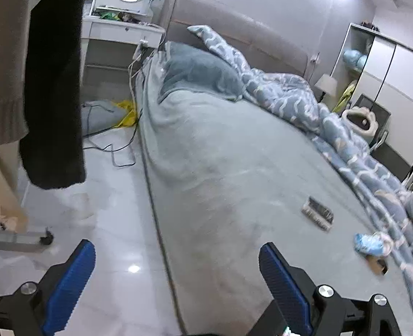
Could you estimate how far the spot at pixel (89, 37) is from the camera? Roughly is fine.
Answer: Approximately 43 in.
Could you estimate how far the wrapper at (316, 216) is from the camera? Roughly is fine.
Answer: Approximately 16 in.
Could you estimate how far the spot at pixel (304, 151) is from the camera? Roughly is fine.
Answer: Approximately 30 in.
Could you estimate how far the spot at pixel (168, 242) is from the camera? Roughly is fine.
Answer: Approximately 24 in.
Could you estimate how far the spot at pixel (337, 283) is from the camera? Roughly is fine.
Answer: Approximately 11 in.
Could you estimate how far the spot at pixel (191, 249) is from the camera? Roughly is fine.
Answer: Approximately 19 in.
